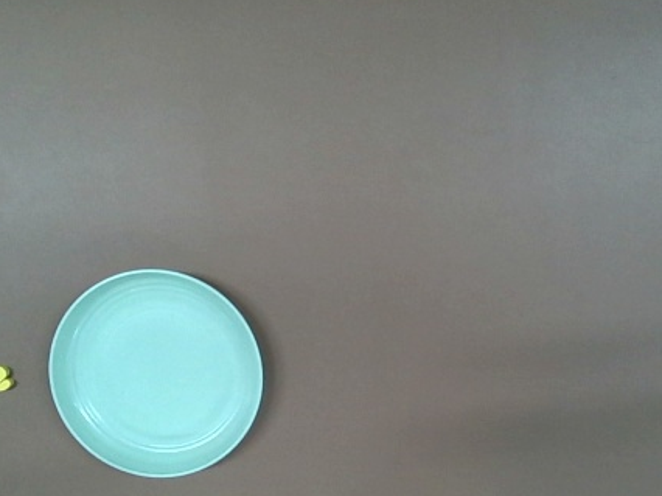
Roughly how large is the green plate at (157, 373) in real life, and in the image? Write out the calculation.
Actual size ≈ 20.0 cm
Edges: (48, 373), (263, 373)
Size in the image = 263 - 48 = 215 px
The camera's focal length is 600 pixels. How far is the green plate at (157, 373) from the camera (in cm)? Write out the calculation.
Distance = focal length × actual size / size in the image = 600 × 20.0 / 215 = 55.8 cm
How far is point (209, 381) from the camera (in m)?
0.580
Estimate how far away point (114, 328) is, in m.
0.570
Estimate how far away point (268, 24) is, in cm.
53.0
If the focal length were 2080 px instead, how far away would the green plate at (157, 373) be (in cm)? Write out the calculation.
Distance = focal length × actual size / size in the image = 2080 × 20.0 / 215 = 193.5 cm
